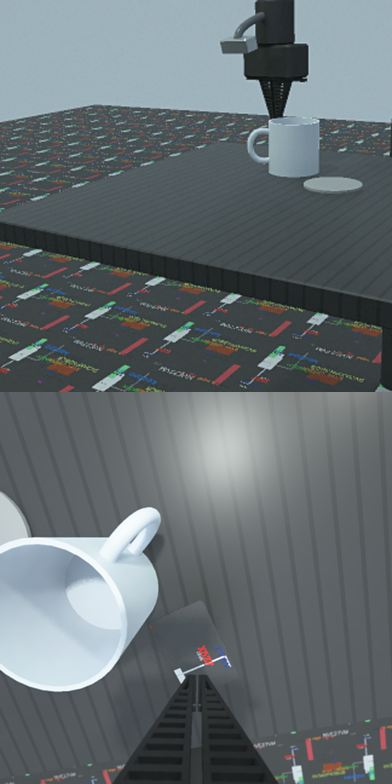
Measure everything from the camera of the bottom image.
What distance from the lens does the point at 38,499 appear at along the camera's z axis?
7.54 inches

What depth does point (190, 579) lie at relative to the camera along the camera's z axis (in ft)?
0.663

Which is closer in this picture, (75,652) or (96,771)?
(75,652)

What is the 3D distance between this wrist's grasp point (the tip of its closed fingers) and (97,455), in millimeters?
185

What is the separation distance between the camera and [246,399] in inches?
6.76

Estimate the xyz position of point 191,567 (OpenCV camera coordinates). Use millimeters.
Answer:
(-5, -17, 200)

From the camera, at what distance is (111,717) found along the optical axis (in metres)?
0.235

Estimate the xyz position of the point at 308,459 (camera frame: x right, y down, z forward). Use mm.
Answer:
(87, -100, 179)

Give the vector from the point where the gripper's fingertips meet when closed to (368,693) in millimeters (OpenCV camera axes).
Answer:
(164, 42, 69)

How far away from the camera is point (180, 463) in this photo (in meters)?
0.182

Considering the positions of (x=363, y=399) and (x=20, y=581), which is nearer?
(x=20, y=581)

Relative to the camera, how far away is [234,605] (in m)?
0.206

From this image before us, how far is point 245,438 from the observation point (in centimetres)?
17.7

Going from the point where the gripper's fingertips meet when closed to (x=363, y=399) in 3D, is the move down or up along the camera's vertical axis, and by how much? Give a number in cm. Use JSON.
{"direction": "up", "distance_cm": 19.8}

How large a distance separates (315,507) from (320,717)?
0.199 m

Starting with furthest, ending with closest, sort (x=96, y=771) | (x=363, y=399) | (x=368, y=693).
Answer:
(x=96, y=771) > (x=368, y=693) > (x=363, y=399)

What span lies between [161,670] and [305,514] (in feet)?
0.618

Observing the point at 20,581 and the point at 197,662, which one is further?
the point at 197,662

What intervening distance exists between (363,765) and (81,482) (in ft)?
4.831

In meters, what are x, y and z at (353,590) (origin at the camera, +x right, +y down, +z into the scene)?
(0.136, 0.002, 0.200)

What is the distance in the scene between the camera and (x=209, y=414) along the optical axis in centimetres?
17.5

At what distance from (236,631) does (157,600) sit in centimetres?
7.8

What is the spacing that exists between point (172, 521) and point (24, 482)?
125 millimetres

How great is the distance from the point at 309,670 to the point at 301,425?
0.208 m

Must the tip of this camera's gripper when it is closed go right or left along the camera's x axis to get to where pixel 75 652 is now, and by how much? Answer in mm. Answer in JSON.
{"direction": "left", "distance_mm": 87}

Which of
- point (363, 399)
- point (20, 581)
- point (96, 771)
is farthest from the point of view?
point (96, 771)

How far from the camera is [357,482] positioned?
18.2 cm
